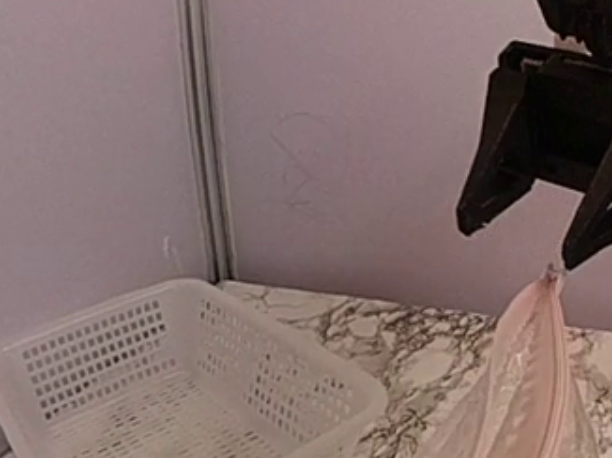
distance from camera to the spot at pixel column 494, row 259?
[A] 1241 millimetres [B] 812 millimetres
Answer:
B
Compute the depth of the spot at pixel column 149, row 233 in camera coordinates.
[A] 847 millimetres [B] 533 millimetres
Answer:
A
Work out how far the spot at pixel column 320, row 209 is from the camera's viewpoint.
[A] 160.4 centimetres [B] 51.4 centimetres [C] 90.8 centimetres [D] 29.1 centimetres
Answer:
C
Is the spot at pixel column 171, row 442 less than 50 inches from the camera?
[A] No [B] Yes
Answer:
B
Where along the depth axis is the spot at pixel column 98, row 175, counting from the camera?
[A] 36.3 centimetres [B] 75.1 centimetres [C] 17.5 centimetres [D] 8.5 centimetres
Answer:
B
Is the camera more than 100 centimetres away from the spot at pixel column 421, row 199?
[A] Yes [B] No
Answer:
B
